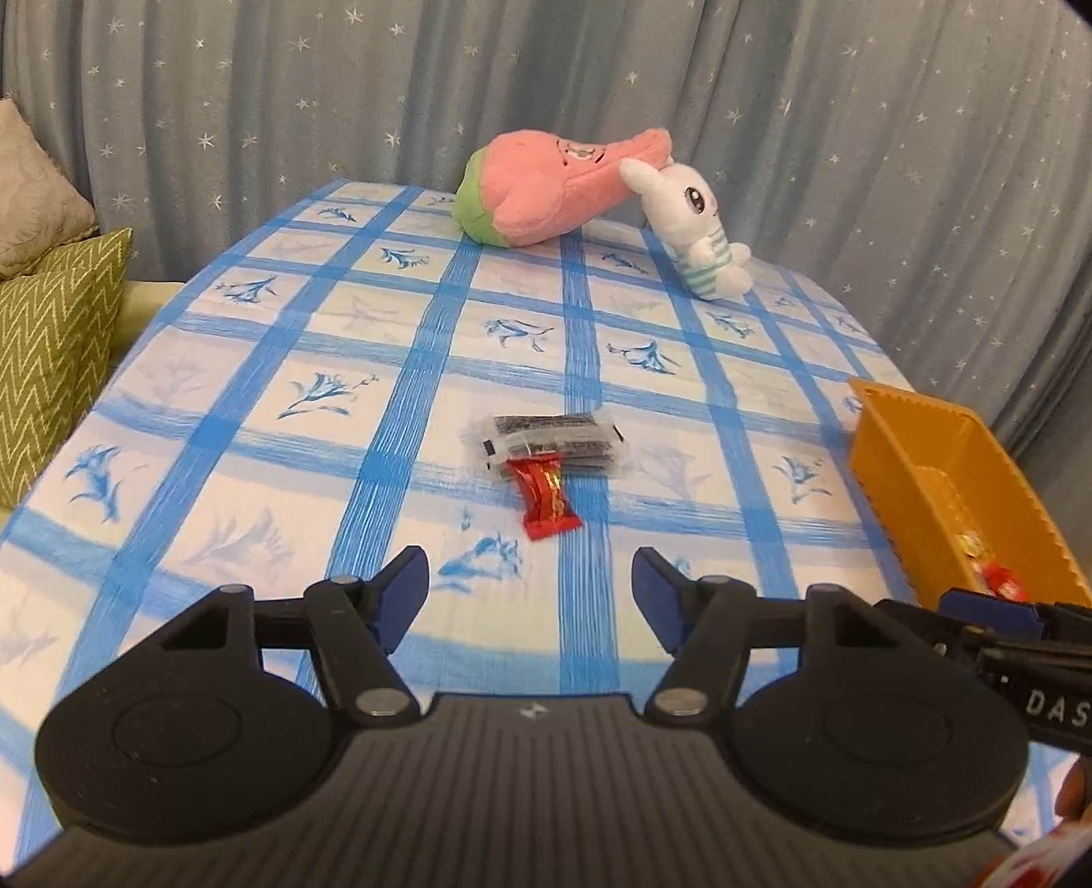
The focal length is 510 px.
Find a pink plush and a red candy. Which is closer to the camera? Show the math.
Pink plush: pixel (532, 186), depth ≈ 46.1 cm
Red candy: pixel (547, 516), depth ≈ 27.1 cm
Compare the depths: 27.1 < 46.1
Answer: red candy
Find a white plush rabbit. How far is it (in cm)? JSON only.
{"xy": [676, 199], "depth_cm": 45.8}
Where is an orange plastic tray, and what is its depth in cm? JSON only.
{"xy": [934, 476], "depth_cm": 38.5}
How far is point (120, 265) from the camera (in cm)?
61.0
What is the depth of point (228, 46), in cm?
50.8
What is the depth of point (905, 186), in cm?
63.5
